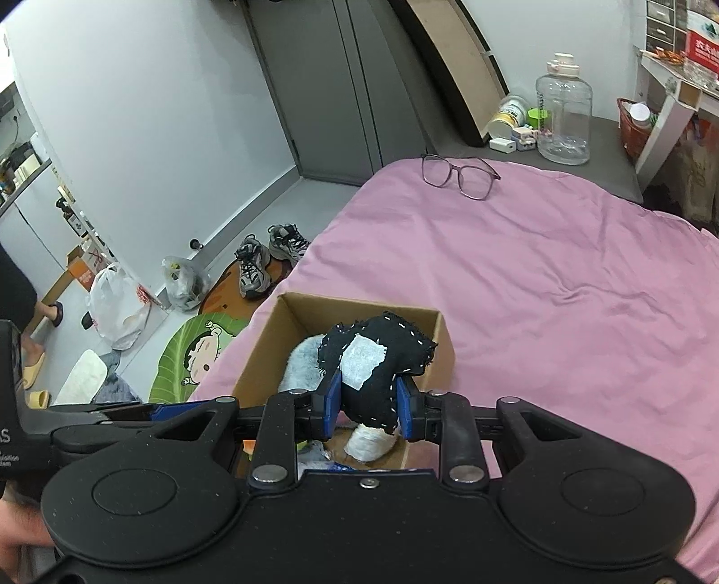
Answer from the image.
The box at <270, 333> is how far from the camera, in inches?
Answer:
11.7 inches.
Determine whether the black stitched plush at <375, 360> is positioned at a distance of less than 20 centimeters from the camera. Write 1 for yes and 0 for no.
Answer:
1
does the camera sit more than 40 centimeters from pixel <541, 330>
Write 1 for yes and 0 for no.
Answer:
0
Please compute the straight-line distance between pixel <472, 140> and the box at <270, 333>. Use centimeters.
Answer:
61.0 centimeters.
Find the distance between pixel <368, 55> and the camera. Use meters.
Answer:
0.949 meters.
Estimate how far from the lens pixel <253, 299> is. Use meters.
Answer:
1.108 meters.
